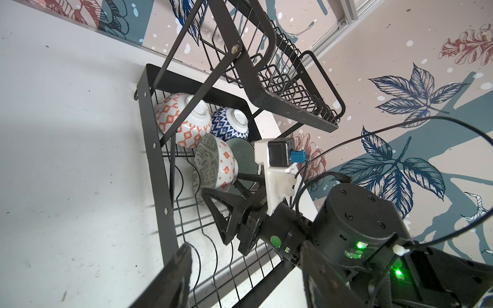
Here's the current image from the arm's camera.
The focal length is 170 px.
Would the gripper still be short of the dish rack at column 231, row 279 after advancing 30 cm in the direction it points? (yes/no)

No

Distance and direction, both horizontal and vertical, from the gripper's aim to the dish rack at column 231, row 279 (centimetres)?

Left 2.3 cm, down 23.7 cm

